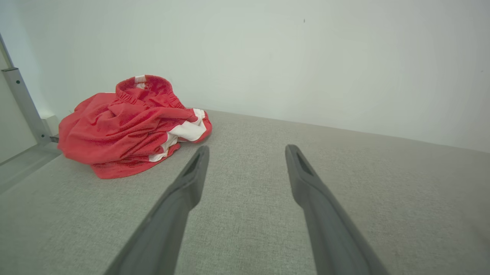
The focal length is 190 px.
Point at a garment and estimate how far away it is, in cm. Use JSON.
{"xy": [124, 127], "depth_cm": 25.3}
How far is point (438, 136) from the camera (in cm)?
63.1
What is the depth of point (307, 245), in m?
0.201
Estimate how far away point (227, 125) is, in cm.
42.1
